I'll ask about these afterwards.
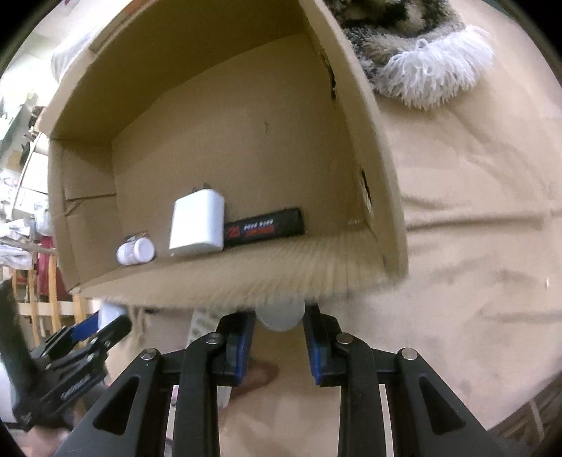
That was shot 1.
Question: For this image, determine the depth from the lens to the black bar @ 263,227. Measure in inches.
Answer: Estimated at 6.2in.

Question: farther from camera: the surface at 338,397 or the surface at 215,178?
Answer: The surface at 215,178 sits farther back.

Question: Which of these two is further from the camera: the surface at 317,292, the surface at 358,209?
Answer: the surface at 358,209

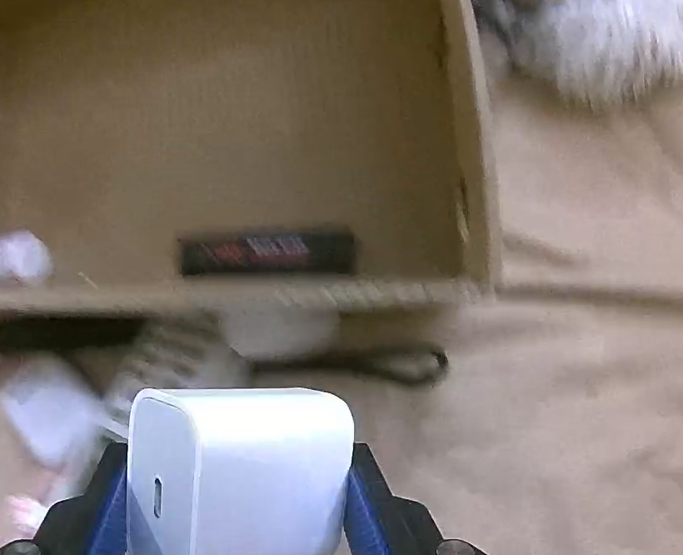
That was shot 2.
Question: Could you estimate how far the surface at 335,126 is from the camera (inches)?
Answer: The depth is 9.1in.

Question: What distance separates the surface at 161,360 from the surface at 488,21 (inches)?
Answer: I get 8.6in.

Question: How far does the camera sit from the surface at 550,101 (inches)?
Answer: I'd estimate 9.5in.

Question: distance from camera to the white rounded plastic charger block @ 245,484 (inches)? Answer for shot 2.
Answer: Approximately 3.4in.

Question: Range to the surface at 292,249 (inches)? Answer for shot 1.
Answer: Somewhere near 4.9in.

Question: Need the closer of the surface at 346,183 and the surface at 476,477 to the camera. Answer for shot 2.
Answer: The surface at 476,477 is in front.

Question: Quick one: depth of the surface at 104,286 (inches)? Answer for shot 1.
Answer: Depth: 5.4in.

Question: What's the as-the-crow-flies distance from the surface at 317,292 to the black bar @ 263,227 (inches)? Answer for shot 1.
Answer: 3.8in

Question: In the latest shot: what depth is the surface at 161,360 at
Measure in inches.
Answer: It's roughly 7.8in from the lens.

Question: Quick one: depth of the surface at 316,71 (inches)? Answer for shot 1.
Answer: 4.9in or so.

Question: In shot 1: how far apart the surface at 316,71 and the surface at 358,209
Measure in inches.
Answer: roughly 4.4in

